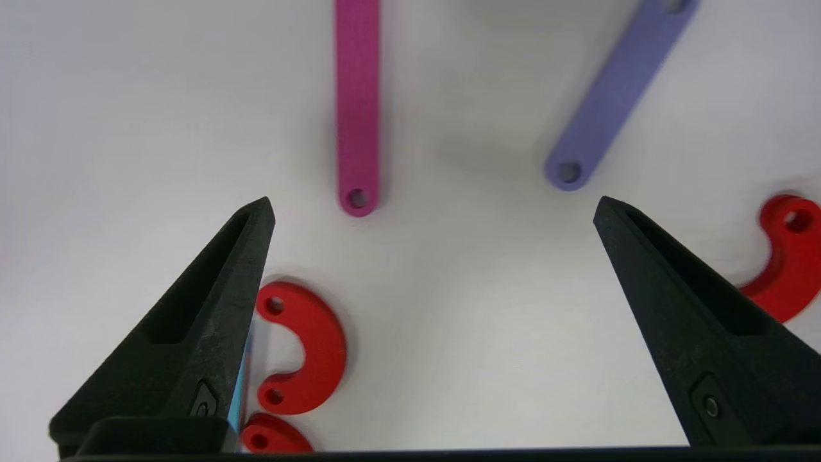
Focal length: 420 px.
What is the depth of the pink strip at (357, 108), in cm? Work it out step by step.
True size: about 1.8 cm
Edge pixels: (336, 108), (379, 108)
Size in pixels = 379 - 336 = 43 px
Depth = focal length * true size / size in pixels = 420 * 1.8 / 43 = 17.6 cm
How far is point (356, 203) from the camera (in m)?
0.190
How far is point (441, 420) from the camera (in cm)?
21.0
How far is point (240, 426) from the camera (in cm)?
21.6
